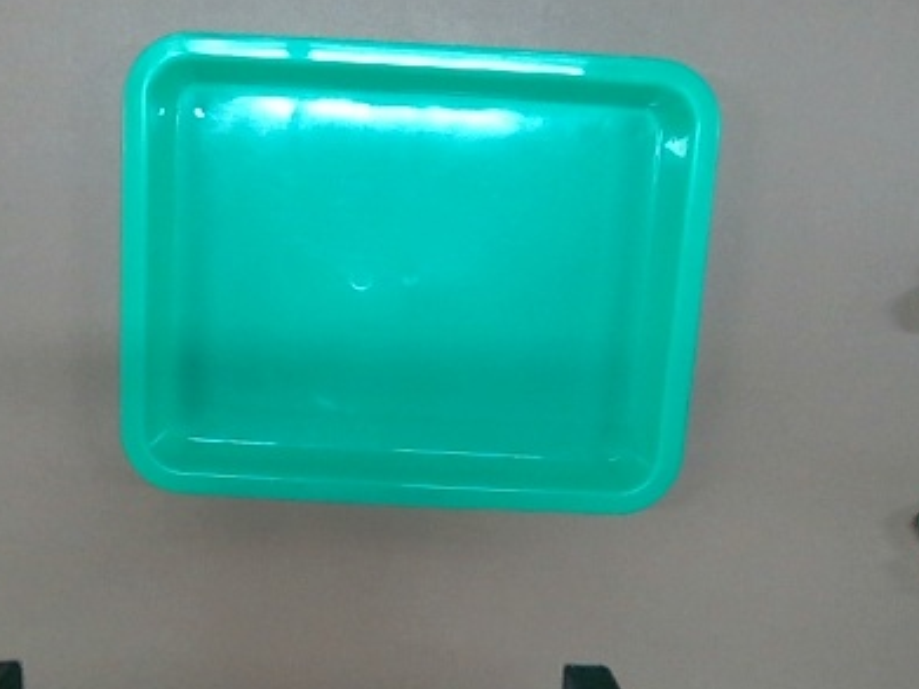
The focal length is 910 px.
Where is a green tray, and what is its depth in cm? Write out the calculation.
Location: (417, 264)
Endpoints: (124, 259), (701, 289)
Apparent size = √((701 − 124)² + (289 − 259)²) = 578 px
Real size ≈ 33.0 cm
Depth = focal length × real size ÷ apparent size = 910 × 33.0 ÷ 578 = 52.0 cm
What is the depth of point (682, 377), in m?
0.530
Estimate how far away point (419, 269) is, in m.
0.549
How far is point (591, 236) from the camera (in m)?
0.546
